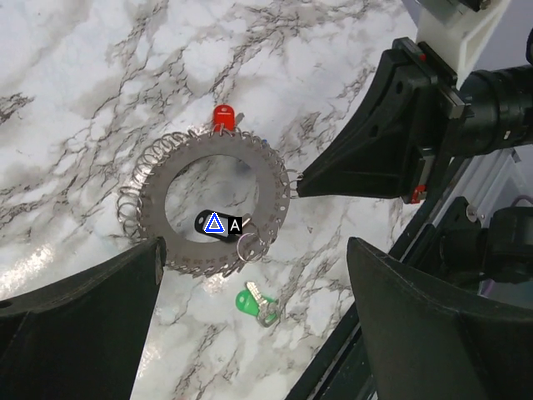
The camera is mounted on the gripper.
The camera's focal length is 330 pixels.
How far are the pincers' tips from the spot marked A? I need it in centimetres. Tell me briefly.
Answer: The distance from the fingertips to the spot marked A is 12.6 cm.
